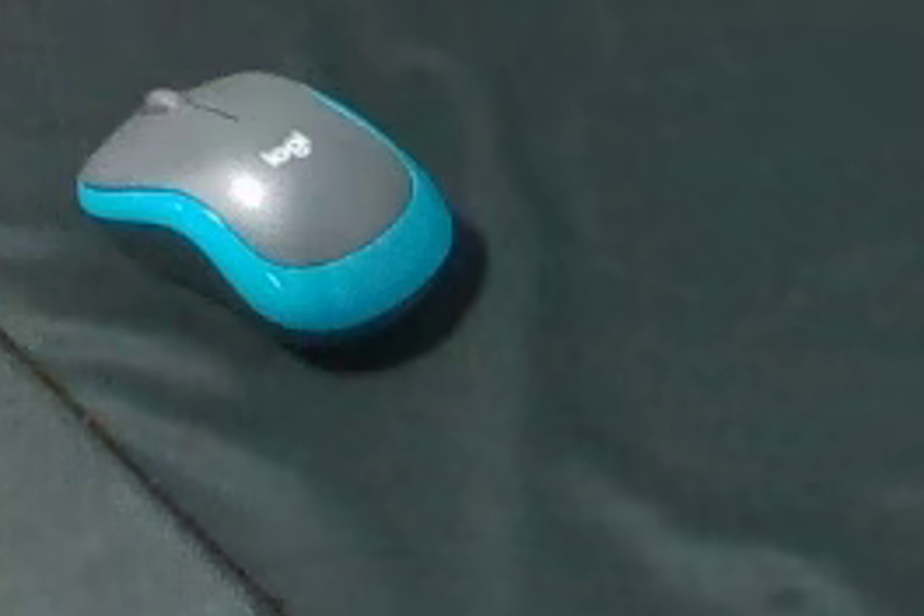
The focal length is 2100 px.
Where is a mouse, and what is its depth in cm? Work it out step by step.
Pixel: (271, 208)
Edges: (138, 112), (432, 289)
Apparent size = sqrt((432 - 138)**2 + (289 - 112)**2) = 343 px
Physical size ~ 8.0 cm
Distance from the camera = focal length * physical size / apparent size = 2100 * 8.0 / 343 = 49.0 cm
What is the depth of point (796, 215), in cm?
51.5
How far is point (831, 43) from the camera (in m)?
0.558
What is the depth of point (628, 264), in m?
0.505
